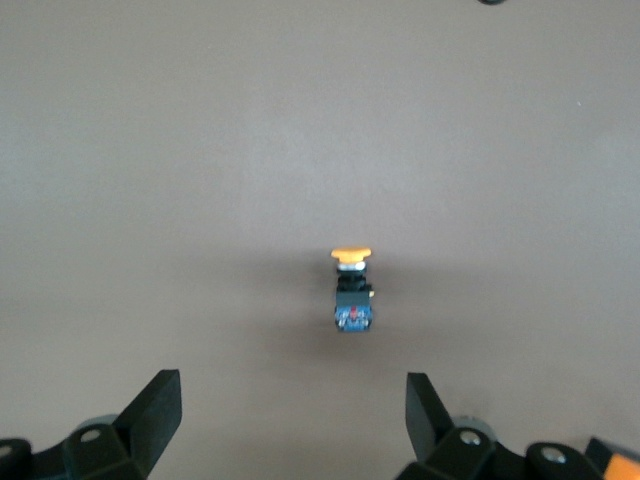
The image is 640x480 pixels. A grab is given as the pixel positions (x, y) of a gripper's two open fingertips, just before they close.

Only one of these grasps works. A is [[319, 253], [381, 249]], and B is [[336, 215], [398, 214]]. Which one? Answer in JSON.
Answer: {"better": "A", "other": "misses"}

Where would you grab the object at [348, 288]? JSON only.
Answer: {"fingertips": [[325, 288], [383, 286]]}

